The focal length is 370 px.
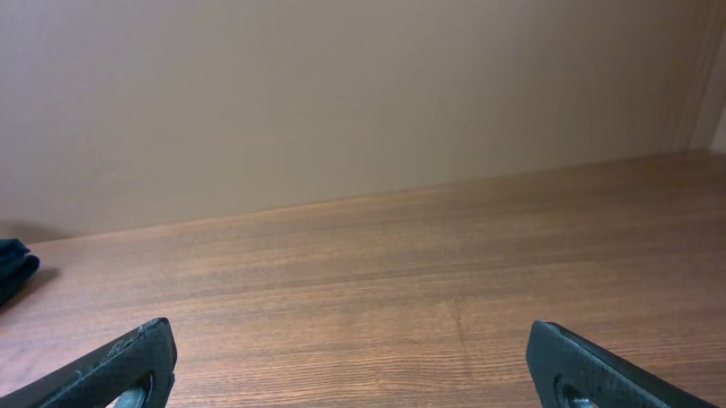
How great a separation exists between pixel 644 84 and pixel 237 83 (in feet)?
1.967

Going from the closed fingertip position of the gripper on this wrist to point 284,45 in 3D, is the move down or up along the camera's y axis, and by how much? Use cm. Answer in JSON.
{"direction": "up", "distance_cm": 25.6}

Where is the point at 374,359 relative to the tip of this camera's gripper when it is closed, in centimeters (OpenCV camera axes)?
(1.3, 10.1, 22.3)

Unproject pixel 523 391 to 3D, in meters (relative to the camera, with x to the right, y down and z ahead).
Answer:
(0.121, 0.140, 0.270)

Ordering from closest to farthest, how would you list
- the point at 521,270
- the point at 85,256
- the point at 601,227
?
the point at 521,270 → the point at 601,227 → the point at 85,256

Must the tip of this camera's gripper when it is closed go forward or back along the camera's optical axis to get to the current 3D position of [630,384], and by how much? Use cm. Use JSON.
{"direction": "back", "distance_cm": 3.2}

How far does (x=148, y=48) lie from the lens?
521 mm

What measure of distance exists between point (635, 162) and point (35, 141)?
3.162 ft

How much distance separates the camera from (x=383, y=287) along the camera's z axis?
403 mm

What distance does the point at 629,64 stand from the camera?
1.713ft

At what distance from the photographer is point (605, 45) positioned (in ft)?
1.677

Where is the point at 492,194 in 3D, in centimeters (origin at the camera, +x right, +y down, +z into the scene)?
(20.3, -1.3, 56.1)

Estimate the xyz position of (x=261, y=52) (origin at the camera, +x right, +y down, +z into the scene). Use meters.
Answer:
(-0.140, -0.214, 0.522)

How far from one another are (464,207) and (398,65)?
22.8 cm

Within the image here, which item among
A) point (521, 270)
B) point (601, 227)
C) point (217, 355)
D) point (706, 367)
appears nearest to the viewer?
point (706, 367)

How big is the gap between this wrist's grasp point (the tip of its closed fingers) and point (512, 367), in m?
0.248

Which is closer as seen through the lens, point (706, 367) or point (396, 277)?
point (706, 367)

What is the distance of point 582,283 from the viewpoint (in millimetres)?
360

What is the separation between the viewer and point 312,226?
55.9cm

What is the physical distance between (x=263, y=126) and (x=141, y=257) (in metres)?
0.272

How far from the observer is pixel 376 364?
31.2 centimetres

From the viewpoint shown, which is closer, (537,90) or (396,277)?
(396,277)

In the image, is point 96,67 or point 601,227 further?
point 96,67

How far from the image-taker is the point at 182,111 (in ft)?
1.846

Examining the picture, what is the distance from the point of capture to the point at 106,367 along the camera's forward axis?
0.068 meters

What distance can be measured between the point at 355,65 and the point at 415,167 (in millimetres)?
185

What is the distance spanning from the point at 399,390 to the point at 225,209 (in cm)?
46.4
